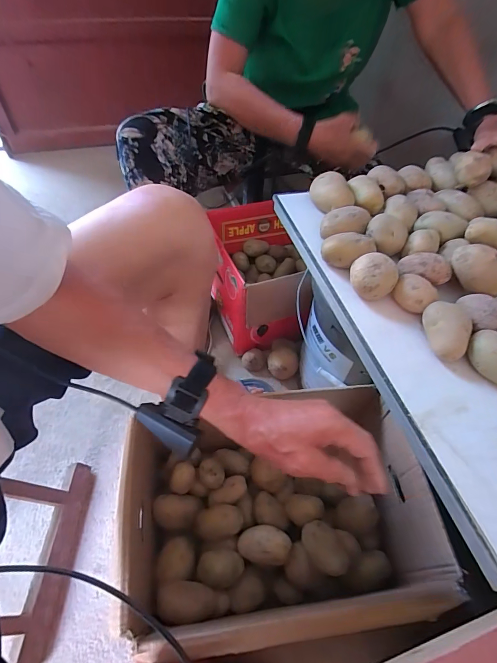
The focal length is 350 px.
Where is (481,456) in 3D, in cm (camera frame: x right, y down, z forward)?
(23.4, 12.6, 35.0)

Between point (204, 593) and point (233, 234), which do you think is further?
point (233, 234)

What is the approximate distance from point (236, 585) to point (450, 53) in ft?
3.17

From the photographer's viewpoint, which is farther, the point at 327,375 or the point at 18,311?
the point at 327,375

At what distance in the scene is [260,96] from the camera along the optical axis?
2.004ft

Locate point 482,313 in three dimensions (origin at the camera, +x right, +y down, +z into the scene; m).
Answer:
(0.278, -0.021, 0.414)

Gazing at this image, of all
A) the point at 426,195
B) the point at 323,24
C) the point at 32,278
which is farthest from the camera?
the point at 323,24

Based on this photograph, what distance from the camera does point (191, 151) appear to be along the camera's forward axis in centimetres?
71.0

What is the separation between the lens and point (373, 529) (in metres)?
0.58

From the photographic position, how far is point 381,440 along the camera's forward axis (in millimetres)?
575

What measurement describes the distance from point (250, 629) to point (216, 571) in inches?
5.50

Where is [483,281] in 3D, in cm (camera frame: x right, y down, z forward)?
(28.9, -6.1, 42.7)

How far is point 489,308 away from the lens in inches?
16.32

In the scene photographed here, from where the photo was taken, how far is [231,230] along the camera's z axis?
86.6 centimetres

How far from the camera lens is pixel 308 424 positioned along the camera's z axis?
1.053ft

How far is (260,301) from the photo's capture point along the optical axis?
0.70m

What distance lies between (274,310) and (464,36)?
56.9cm

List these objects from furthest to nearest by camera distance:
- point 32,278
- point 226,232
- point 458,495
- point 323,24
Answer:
1. point 226,232
2. point 323,24
3. point 458,495
4. point 32,278

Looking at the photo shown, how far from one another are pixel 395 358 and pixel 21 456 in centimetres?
73.1

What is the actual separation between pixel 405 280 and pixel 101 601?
690 mm

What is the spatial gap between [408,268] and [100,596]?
27.82 inches

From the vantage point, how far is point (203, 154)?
2.429 ft

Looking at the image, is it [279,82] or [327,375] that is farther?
[279,82]
